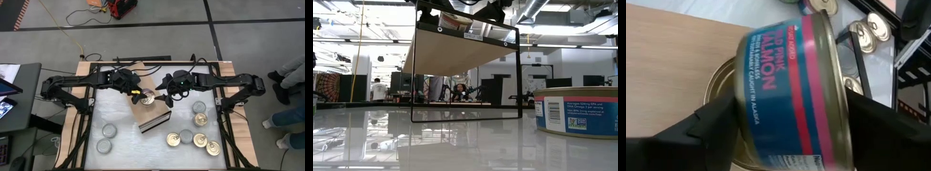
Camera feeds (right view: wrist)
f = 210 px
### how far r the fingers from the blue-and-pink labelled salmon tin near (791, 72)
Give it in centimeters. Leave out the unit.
3.0

